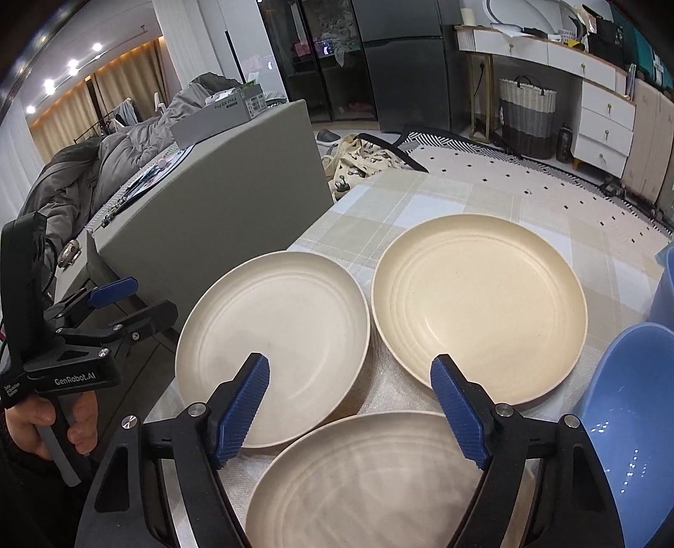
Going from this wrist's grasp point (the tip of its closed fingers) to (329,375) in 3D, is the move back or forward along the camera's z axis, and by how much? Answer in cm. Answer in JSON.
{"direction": "forward", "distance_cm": 6.0}

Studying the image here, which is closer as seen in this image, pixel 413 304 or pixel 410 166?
pixel 413 304

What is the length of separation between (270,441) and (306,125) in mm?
498

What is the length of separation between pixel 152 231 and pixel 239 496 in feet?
1.033

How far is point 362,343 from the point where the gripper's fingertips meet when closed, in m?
0.067

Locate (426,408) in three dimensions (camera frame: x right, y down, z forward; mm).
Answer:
(53, 80, 160)

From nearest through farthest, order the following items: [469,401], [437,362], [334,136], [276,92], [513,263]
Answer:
[469,401]
[437,362]
[513,263]
[276,92]
[334,136]

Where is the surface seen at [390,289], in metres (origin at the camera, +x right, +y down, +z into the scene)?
(0.036, -0.002, 0.224)

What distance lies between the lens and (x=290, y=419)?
6.75 inches

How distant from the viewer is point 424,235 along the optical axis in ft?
0.813

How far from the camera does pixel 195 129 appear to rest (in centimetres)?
36.2

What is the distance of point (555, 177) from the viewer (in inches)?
34.82

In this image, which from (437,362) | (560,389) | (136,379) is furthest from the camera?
(136,379)

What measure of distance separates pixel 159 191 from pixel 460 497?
1.403ft

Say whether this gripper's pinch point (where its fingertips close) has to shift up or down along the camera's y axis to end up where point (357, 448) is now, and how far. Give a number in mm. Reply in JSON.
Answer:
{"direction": "down", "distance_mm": 66}

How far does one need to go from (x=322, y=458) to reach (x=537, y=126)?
1590mm

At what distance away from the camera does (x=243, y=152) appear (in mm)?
332

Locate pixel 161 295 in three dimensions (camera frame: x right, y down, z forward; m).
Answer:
(-0.265, 0.005, 0.297)

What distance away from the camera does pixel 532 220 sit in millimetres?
248

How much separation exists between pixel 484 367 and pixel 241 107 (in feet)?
1.651

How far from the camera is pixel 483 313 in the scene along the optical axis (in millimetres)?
193

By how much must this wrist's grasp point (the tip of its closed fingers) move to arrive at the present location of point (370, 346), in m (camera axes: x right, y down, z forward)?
(0.016, 0.007, 0.071)

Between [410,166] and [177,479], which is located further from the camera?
[410,166]

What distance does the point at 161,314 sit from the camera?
13.5 cm

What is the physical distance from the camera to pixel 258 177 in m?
0.378

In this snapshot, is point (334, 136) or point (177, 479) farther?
point (334, 136)

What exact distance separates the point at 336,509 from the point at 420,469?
6.1 centimetres
